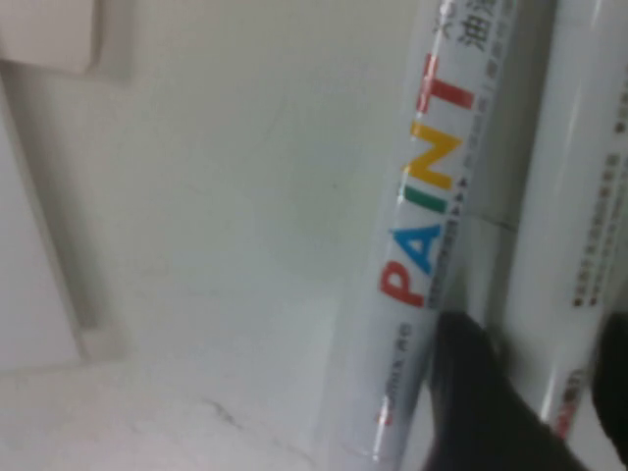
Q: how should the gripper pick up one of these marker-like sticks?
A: gently, around the barrel
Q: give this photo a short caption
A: gripper reaching for white pens
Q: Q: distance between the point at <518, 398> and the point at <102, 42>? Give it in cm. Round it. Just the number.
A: 9
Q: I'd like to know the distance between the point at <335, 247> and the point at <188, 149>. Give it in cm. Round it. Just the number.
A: 3
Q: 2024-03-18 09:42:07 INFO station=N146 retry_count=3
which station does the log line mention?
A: the log line mentions station N146.
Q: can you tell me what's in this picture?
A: two white marker-like pens with printed text lie side by side on a pale surface, with dark gripper fingers at the bottom and pale flat objects on the left.
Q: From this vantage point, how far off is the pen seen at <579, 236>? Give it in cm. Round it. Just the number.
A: 10
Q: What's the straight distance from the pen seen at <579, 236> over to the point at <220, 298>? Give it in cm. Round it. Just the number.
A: 7
